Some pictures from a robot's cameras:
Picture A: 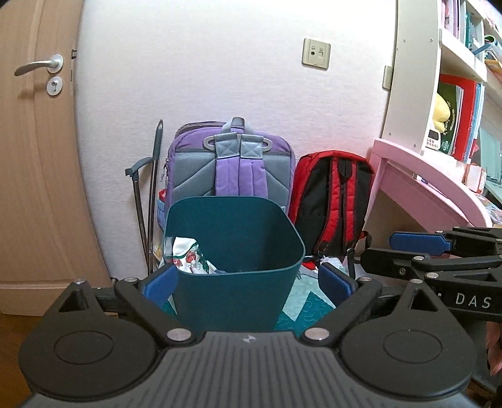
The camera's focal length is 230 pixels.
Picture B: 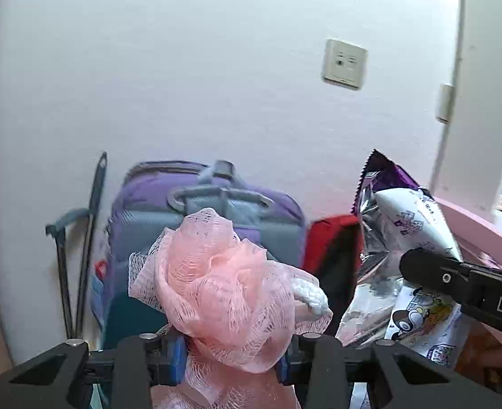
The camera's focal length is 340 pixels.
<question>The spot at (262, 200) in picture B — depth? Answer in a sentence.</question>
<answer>The estimated depth of the spot at (262, 200) in picture B from the camera is 19.3 inches.</answer>
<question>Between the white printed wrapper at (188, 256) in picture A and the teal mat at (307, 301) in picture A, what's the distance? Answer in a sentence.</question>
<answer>distance from the white printed wrapper at (188, 256) in picture A to the teal mat at (307, 301) in picture A is roughly 14.8 inches</answer>
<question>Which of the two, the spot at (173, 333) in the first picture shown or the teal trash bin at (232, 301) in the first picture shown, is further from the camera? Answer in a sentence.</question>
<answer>Comparing the spot at (173, 333) in the first picture shown with the teal trash bin at (232, 301) in the first picture shown, the object at greater depth is the teal trash bin at (232, 301) in the first picture shown.</answer>
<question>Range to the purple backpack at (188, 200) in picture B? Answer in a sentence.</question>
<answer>The purple backpack at (188, 200) in picture B lies at roughly 18.2 inches from the camera.</answer>
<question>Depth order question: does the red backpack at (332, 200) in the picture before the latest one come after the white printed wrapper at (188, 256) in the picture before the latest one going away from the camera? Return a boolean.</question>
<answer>true</answer>
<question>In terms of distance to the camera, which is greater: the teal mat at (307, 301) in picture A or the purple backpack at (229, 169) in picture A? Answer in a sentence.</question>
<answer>Of the pair the teal mat at (307, 301) in picture A and the purple backpack at (229, 169) in picture A, the one farther out is the teal mat.</answer>
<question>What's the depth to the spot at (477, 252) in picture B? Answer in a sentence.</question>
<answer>Relative to the camera, the spot at (477, 252) in picture B sits at a depth of 21.7 inches.</answer>
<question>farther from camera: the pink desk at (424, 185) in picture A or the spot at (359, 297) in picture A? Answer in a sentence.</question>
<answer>Comparing how far the pink desk at (424, 185) in picture A and the spot at (359, 297) in picture A are from the camera, the farther is the pink desk at (424, 185) in picture A.</answer>
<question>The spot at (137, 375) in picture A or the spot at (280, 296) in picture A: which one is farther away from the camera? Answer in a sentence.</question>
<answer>Between the spot at (280, 296) in picture A and the spot at (137, 375) in picture A, the one that lies farther from the camera is the spot at (280, 296) in picture A.</answer>
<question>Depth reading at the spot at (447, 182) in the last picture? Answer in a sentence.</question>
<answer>The estimated depth of the spot at (447, 182) in the last picture from the camera is 26.5 inches.</answer>
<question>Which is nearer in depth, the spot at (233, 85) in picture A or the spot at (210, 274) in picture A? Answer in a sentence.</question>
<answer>When the spot at (233, 85) in picture A and the spot at (210, 274) in picture A are compared by distance to the camera, the closer is the spot at (210, 274) in picture A.</answer>
